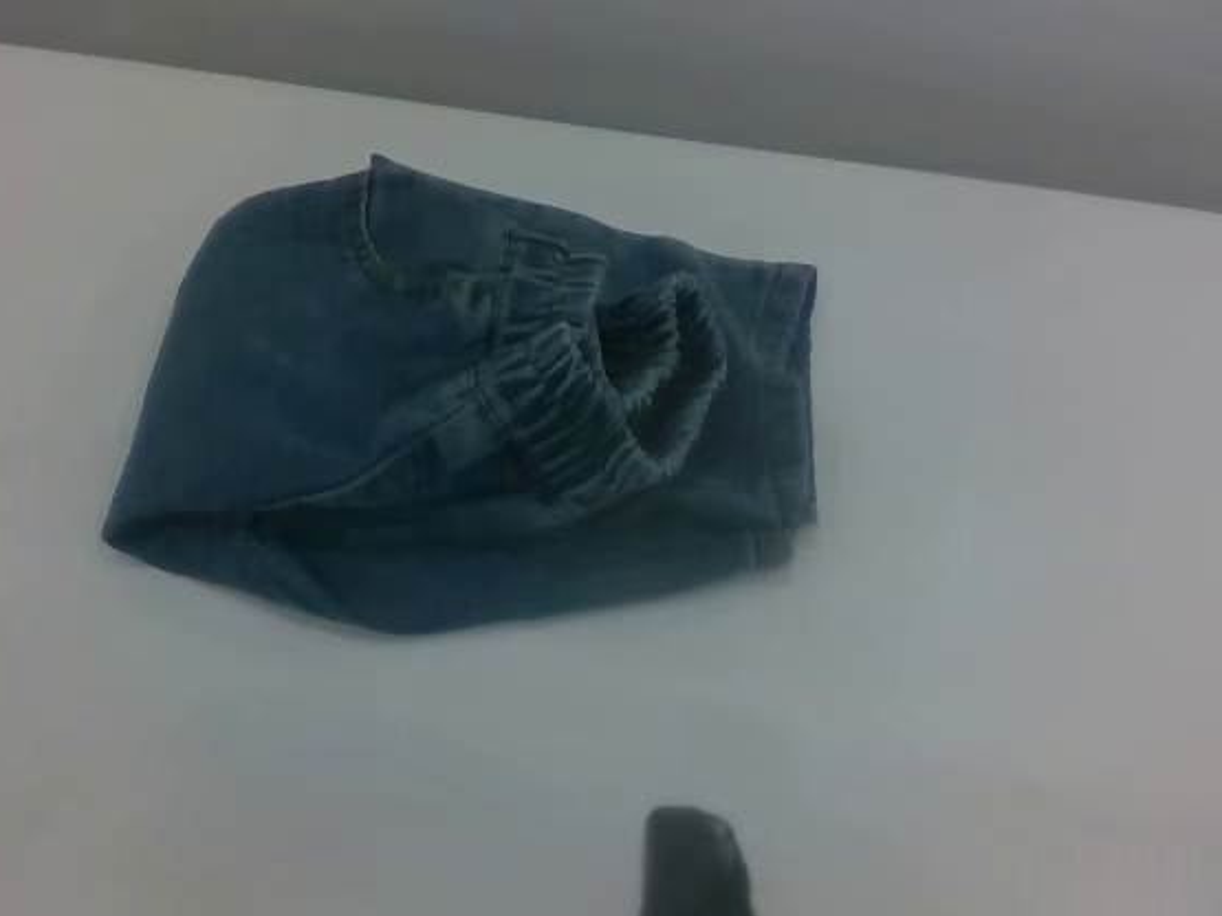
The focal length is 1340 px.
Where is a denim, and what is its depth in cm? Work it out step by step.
Pixel: (445, 406)
Opposite edges: (164, 339), (812, 504)
Apparent size = √((812 − 164)² + (504 − 339)²) = 669 px
Actual size ≈ 30.4 cm
Distance = focal length × actual size / apparent size = 1340 × 30.4 / 669 = 60.9 cm
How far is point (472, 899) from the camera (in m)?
0.479
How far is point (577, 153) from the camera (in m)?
0.758
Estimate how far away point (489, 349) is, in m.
0.585
